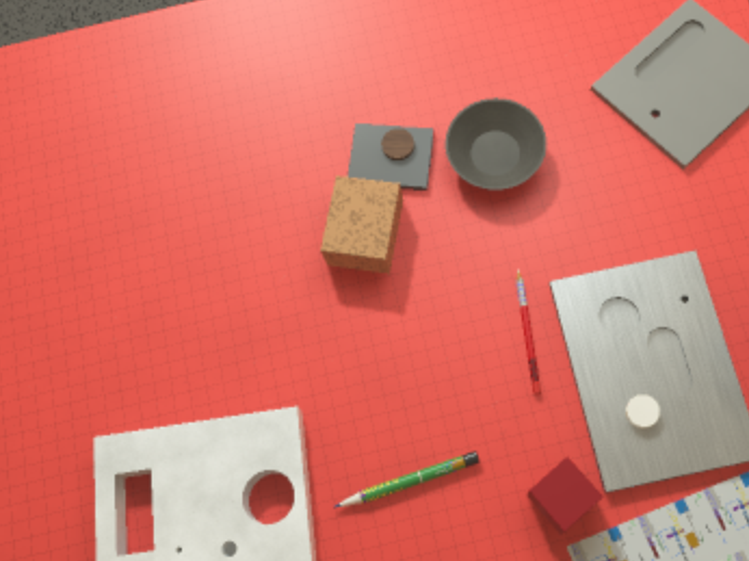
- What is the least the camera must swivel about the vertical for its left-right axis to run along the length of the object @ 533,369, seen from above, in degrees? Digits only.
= 85
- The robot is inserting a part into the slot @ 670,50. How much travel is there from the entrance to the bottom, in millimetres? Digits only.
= 6
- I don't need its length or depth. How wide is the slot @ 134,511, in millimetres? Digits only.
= 33
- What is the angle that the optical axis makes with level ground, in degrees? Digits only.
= 71
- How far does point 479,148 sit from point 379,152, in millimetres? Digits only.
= 98
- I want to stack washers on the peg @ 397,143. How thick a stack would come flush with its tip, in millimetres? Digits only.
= 6
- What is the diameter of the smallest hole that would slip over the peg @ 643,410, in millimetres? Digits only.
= 28
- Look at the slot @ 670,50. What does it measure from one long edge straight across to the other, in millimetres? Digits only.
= 23
